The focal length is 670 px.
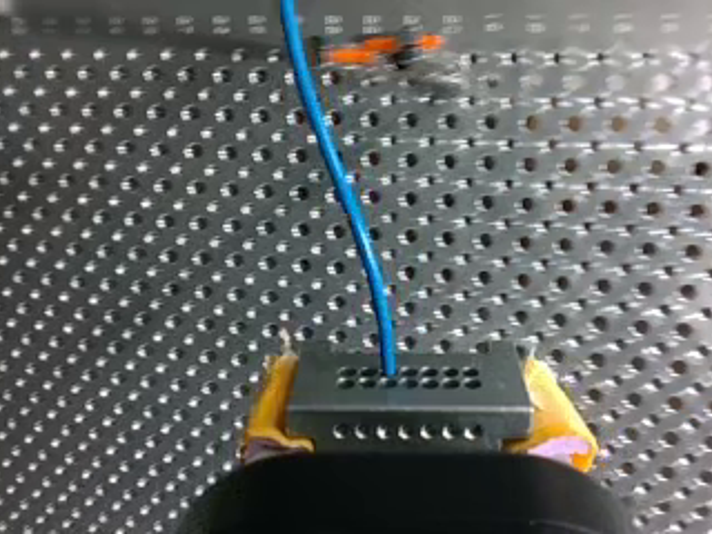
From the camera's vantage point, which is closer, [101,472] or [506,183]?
[506,183]

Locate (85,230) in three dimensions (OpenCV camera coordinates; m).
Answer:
(-0.157, -0.021, 0.405)

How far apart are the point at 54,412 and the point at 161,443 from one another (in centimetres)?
7.6

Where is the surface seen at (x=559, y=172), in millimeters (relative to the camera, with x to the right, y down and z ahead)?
(101, -47, 327)

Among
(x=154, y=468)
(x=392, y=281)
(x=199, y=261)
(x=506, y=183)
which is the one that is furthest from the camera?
(x=154, y=468)

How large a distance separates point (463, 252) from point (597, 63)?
0.364 feet

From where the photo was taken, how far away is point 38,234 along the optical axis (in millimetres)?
413

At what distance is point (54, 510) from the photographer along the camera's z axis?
462 mm

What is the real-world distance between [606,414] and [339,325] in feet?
0.500

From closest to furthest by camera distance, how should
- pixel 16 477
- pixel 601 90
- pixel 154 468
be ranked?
pixel 601 90 < pixel 154 468 < pixel 16 477

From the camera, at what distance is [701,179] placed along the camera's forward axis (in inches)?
12.23

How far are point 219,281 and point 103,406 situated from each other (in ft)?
0.389

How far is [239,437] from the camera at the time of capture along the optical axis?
1.341 ft

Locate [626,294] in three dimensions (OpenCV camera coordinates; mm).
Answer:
(137, 14, 331)

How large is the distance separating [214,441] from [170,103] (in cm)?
20.0

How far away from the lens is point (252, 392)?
0.399 m

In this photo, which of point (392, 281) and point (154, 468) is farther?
point (154, 468)

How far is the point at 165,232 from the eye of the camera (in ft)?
1.282

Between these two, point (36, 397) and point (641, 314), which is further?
point (36, 397)

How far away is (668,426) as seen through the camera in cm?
33.9

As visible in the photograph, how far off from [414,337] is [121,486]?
223mm

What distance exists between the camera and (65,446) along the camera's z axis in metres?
0.444

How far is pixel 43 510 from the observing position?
0.462 meters
